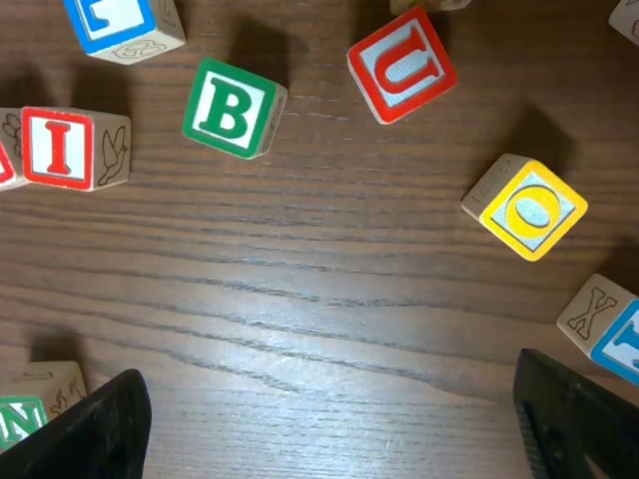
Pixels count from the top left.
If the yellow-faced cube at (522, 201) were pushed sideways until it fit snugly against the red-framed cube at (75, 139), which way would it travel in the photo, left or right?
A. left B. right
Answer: A.
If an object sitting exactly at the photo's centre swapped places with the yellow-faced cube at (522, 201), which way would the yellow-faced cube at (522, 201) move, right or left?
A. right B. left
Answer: B.
